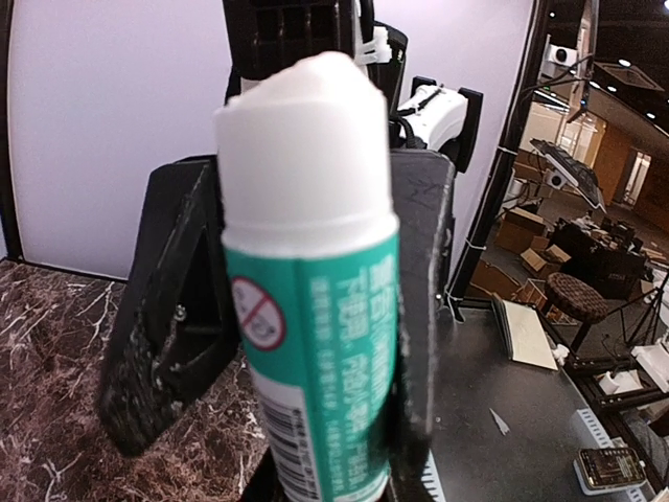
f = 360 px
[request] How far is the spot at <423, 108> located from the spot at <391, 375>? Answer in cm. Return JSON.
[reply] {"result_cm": 35.0}
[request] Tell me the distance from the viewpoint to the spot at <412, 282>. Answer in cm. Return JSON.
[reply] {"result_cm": 6.7}
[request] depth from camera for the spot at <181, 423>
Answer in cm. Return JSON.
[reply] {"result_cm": 39.0}
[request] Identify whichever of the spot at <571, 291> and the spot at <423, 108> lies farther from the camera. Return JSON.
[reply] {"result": "spot at <571, 291>"}
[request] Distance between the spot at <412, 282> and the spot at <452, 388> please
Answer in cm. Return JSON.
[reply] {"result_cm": 54.5}
